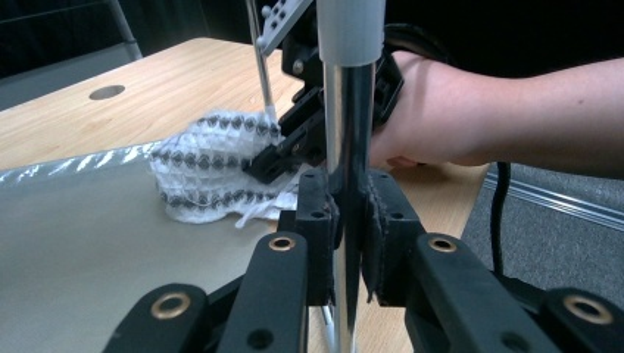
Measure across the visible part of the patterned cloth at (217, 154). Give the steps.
Real size ≈ 8.9 cm
Opposite edges: (197, 119), (253, 217)
Size in the image = √((253 − 197)² + (217 − 119)²) = 113 px
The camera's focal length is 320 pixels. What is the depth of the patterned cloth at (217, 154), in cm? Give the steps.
Depth = focal length × real size / size in the image = 320 × 8.9 / 113 = 25.2 cm
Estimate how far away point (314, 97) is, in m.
0.233
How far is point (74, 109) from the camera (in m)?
0.439
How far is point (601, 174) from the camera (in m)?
0.242
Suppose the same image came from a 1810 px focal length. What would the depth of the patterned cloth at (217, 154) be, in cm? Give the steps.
Depth = focal length × real size / size in the image = 1810 × 8.9 / 113 = 142.6 cm
